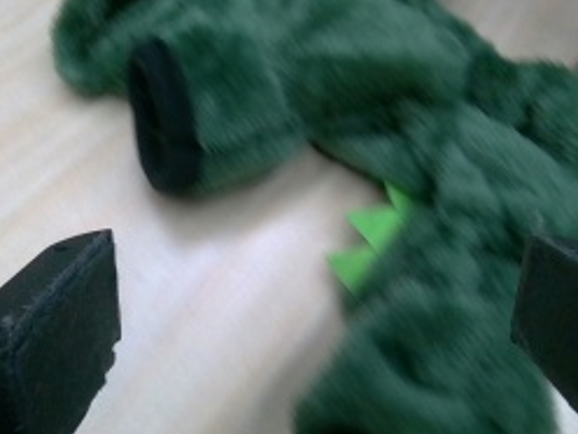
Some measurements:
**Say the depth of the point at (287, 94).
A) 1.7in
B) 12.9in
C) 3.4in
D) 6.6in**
D) 6.6in

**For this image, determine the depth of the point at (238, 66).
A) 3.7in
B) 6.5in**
B) 6.5in

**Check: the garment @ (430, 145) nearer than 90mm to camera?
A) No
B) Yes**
A) No

